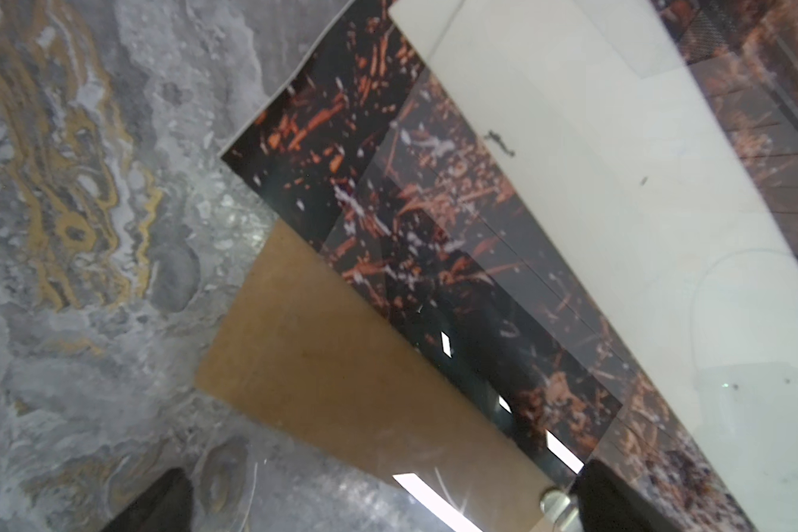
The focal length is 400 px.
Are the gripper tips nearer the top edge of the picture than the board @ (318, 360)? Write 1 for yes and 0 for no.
0
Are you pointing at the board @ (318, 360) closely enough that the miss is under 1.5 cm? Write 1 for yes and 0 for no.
0
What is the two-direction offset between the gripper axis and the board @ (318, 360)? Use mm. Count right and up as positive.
-15, 22
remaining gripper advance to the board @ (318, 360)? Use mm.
16
